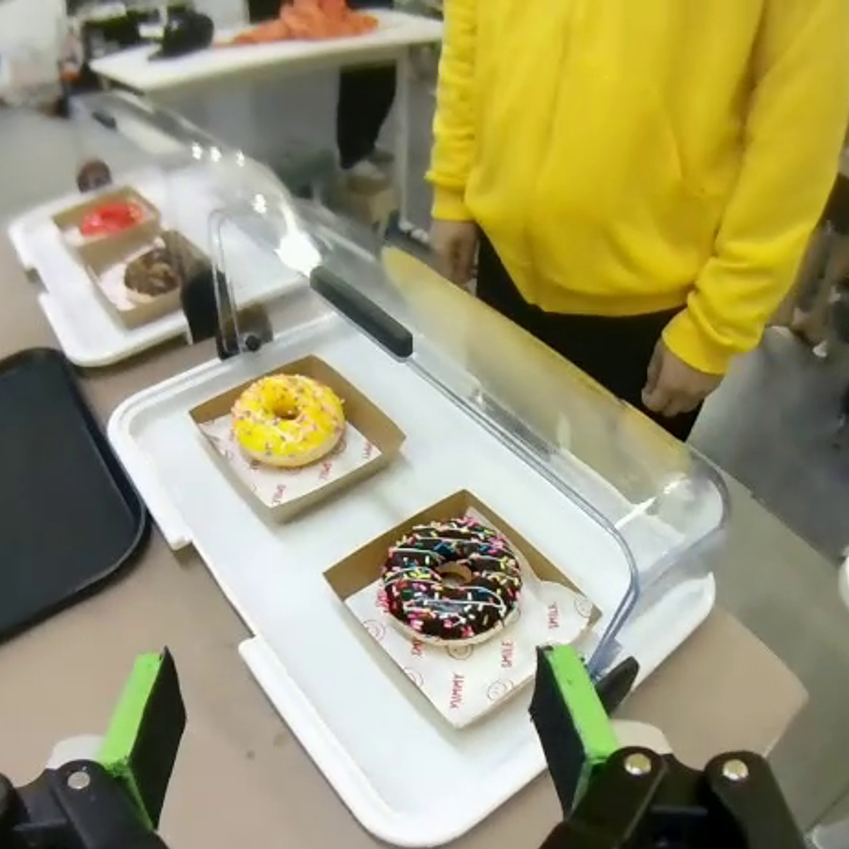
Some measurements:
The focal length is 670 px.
> What width must the gripper clear to close on the donut at column 453, row 578?
a. 9.3 centimeters
b. 32.9 centimeters
c. 17.5 centimeters
a
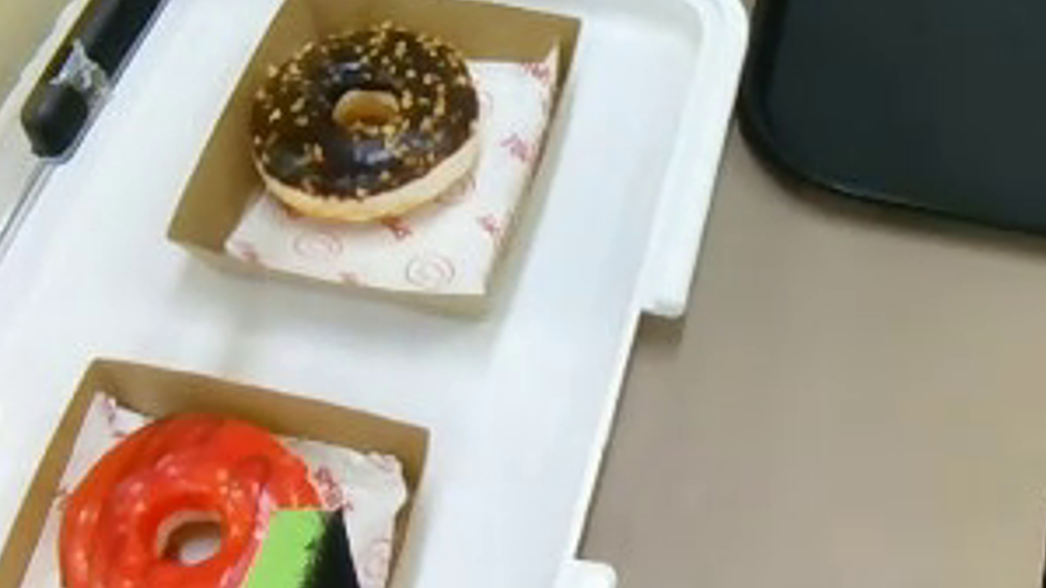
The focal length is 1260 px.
> What width must the gripper clear to close on the chocolate donut at column 369, row 120?
a. 5.3 centimeters
b. 9.4 centimeters
b
